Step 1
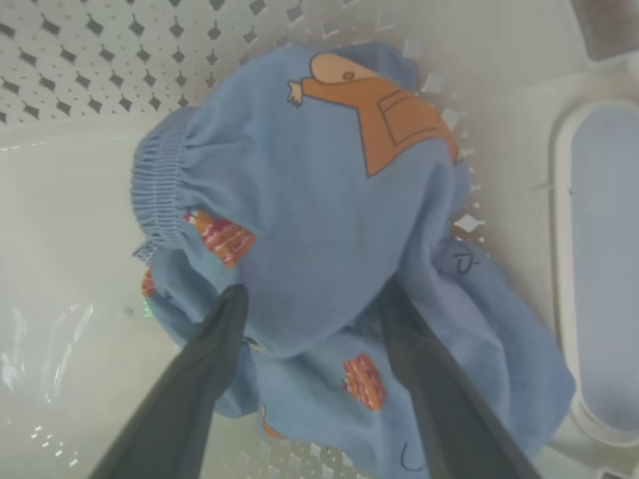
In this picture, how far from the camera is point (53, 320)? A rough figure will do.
167 mm
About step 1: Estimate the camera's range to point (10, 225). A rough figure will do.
148 mm
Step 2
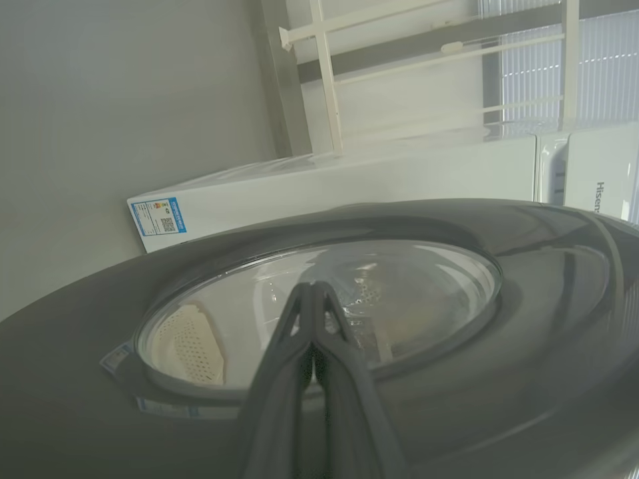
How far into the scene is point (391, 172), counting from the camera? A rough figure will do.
458 mm
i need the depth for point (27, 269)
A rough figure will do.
464 mm
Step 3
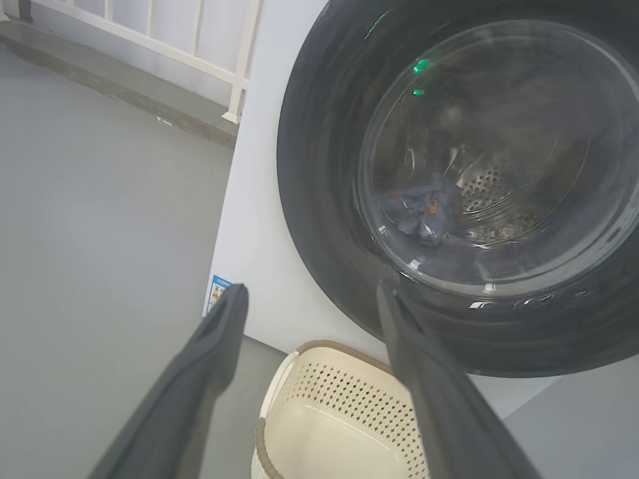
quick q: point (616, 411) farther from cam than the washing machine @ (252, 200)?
yes
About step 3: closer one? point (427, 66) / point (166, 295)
point (427, 66)
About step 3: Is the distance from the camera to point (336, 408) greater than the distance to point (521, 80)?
yes
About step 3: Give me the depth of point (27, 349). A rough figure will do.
475 mm
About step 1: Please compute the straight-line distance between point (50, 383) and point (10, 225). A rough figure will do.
86 mm
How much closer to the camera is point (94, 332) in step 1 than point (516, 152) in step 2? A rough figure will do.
231 mm
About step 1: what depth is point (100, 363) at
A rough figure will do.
177 mm
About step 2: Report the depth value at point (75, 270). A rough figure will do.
535 mm
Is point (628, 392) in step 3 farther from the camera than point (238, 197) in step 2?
yes
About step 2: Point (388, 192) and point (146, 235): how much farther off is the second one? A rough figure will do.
156 mm
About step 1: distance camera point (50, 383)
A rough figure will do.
169 mm
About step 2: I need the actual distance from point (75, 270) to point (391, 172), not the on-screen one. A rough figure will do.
537 mm
